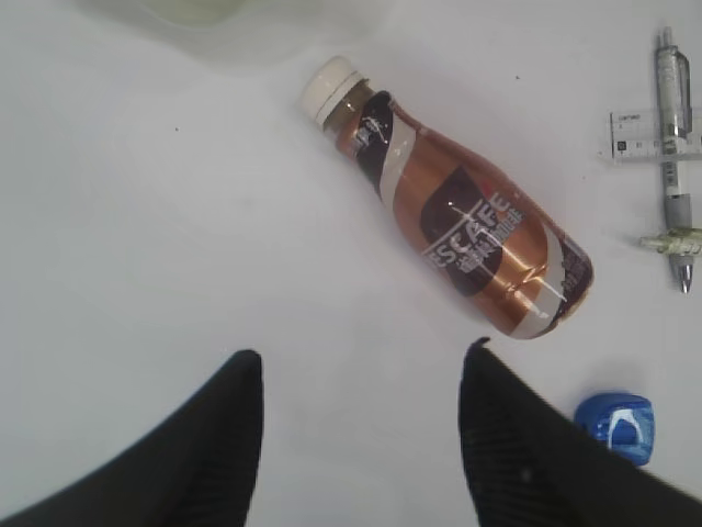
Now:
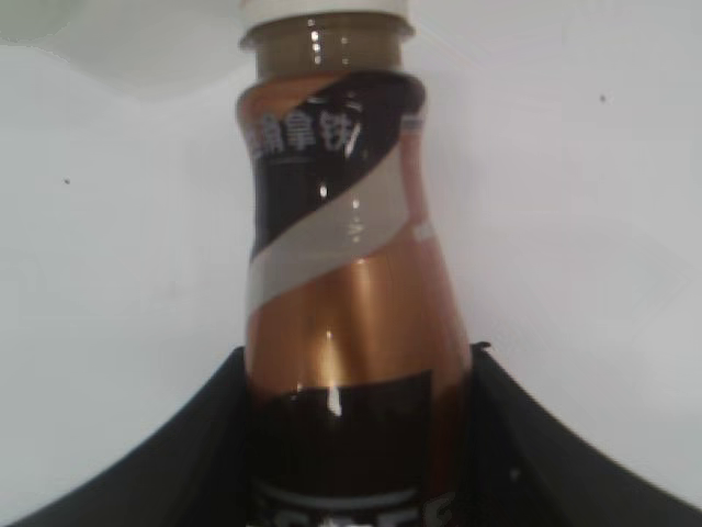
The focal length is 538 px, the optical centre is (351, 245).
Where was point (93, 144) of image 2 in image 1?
[194, 102]
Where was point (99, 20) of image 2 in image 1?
[196, 20]
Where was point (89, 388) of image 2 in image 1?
[194, 271]
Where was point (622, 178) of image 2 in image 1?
[529, 114]
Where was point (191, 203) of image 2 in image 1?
[262, 140]
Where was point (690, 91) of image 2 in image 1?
[563, 61]
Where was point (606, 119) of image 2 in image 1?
[517, 79]
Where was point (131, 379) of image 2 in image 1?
[224, 263]
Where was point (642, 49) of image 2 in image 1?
[535, 38]
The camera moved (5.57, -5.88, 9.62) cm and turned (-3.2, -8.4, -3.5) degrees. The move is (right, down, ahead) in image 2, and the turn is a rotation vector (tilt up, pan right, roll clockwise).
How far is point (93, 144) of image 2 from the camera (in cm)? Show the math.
Same point in image 1: (194, 102)
Lens distortion: small
With the camera's turn undone = (194, 102) rotated by (3.2, 8.4, 3.5) degrees = (284, 67)
Shift in x = 284 - 93 = 191 px
Pixels from centre = 284 - 351 = -67 px
Depth = (focal length * move right - pixels from centre * move ahead) / shift = (538 * 5.57 - (-67) * 9.62) / 191 = (2996.66 - (-644.54)) / 191 = 3641.2 / 191 = 19.1 cm
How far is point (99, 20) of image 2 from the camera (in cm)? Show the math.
Same point in image 1: (196, 20)
Lens distortion: small
With the camera's turn undone = (196, 20) rotated by (3.2, 8.4, 3.5) degrees = (290, -16)
Shift in x = 290 - 99 = 191 px
Pixels from centre = 290 - 351 = -61 px
Depth = (focal length * move right - pixels from centre * move ahead) / shift = (538 * 5.57 - (-61) * 9.62) / 191 = (2996.66 - (-586.82)) / 191 = 3583.48 / 191 = 18.8 cm
